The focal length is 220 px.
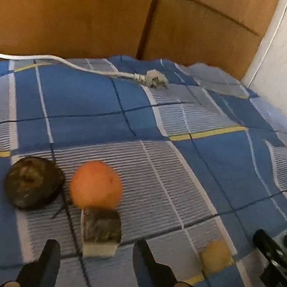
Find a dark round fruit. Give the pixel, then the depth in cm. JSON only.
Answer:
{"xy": [33, 184], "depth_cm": 13.9}

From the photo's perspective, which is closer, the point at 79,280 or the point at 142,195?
the point at 79,280

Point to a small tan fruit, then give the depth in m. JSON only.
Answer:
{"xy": [215, 254], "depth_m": 0.150}

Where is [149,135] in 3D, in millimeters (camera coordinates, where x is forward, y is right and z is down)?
(257, 8, -9)

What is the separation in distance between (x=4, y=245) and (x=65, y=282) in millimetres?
52

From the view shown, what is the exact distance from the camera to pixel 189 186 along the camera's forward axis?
0.717 feet

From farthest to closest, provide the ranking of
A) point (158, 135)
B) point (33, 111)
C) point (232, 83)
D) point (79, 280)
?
point (232, 83) → point (158, 135) → point (33, 111) → point (79, 280)

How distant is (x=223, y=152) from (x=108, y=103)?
0.531 feet

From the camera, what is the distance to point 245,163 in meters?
0.287

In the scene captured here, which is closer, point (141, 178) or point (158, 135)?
point (141, 178)

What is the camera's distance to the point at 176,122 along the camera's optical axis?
27.9cm

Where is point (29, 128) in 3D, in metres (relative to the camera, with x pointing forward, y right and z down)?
(0.205, -0.117, -0.020)

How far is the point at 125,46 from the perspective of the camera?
409 millimetres

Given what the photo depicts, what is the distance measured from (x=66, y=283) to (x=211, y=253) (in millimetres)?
112

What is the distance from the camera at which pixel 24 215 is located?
0.455 feet

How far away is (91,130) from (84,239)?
0.444ft

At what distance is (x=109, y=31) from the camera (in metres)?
0.371

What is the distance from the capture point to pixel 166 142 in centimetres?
25.9

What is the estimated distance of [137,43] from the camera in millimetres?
417
